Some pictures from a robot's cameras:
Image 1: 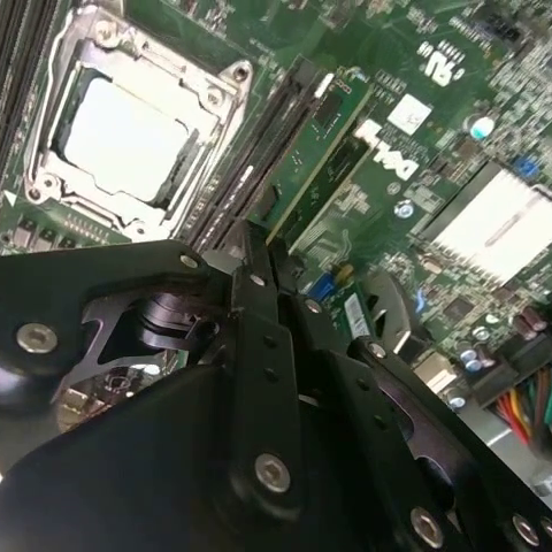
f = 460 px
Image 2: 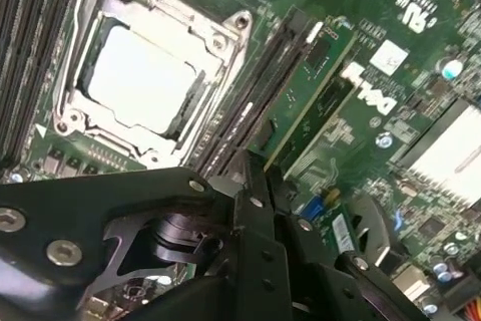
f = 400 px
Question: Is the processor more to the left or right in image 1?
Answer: left

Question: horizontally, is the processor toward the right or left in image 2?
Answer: left

